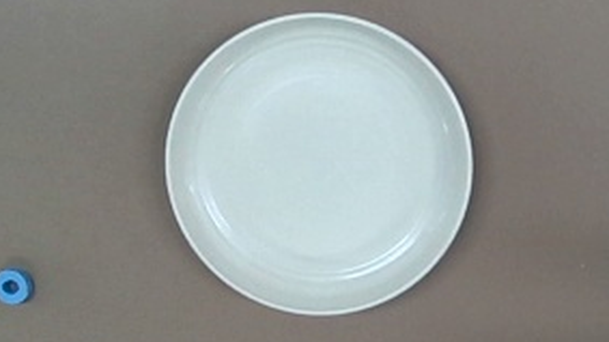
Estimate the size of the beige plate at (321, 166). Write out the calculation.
True span ≈ 20.0 cm
Edge pixels: (164, 164), (474, 164)
Span in the image = 474 − 164 = 310 px
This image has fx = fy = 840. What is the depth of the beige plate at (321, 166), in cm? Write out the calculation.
Distance from the camera = focal length × true span / span in the image = 840 × 20.0 / 310 = 54.2 cm
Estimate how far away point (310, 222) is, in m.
0.56
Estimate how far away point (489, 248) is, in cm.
57.2
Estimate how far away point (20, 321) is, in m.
0.59
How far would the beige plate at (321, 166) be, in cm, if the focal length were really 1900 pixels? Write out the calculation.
Distance from the camera = focal length × true span / span in the image = 1900 × 20.0 / 310 = 122.6 cm
